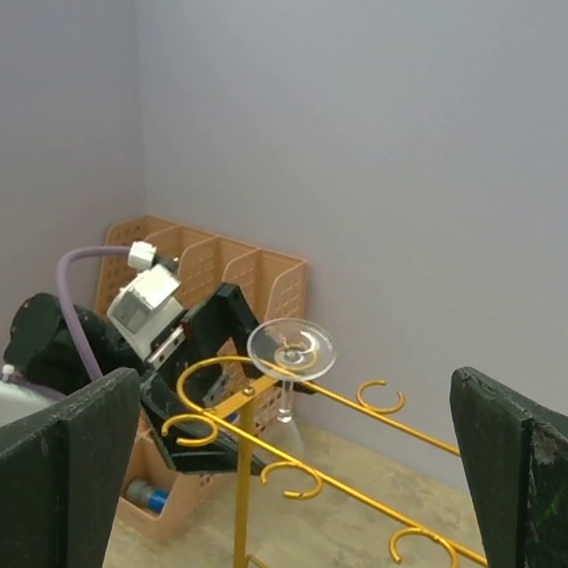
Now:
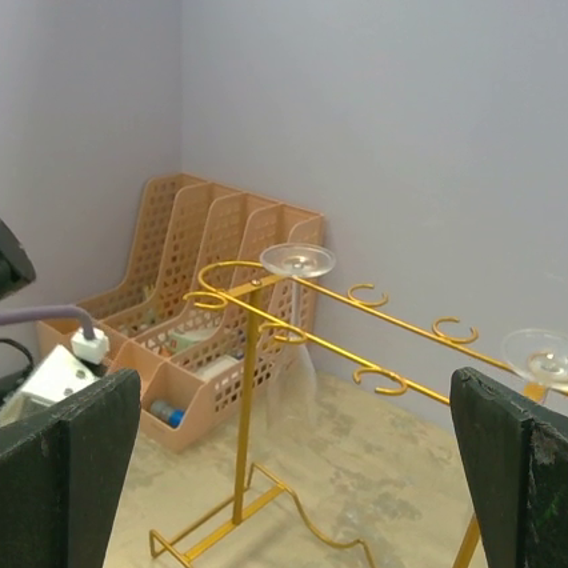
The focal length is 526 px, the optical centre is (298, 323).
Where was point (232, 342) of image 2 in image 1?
hidden
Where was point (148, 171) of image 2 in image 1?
[110, 216]
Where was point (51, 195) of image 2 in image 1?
[0, 254]
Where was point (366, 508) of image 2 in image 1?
out of view
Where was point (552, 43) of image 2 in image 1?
[557, 78]
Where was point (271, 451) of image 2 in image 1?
[264, 532]
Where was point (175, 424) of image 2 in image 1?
[157, 510]
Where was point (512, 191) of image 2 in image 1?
[516, 237]
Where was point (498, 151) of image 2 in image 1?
[499, 194]
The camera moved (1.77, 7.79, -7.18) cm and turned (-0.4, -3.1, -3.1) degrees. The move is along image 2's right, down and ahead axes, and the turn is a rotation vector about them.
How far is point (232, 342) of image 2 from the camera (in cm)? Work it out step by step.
Match in image 1: hidden, so can't triangulate
Estimated depth ≈ 88.4 cm
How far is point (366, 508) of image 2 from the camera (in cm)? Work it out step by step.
Match in image 1: out of view, so can't triangulate
Estimated depth ≈ 66.5 cm
